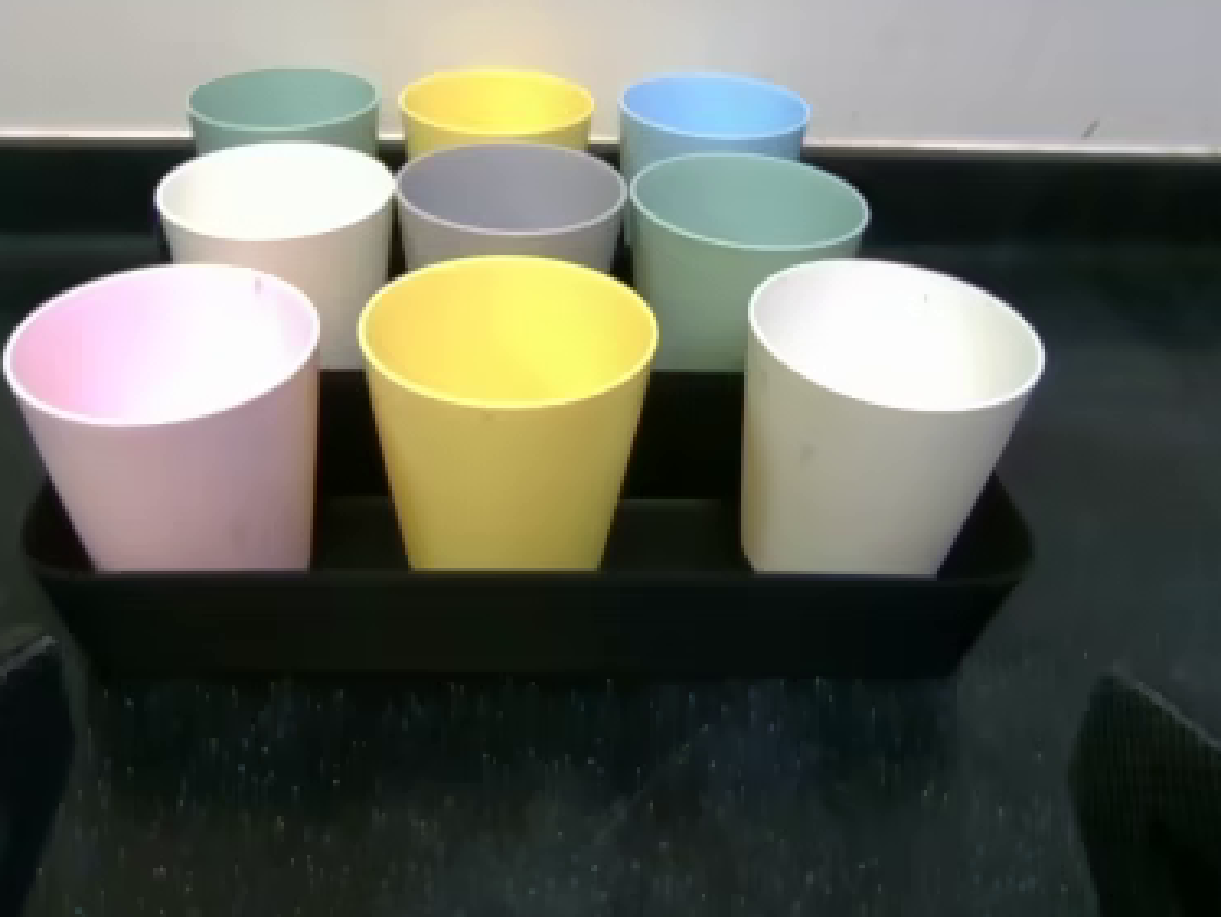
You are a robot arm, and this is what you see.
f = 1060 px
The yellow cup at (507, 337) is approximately 6.6 cm in width.
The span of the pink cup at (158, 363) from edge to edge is 6.8 cm.
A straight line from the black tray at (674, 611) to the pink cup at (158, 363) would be 15.8 cm long.
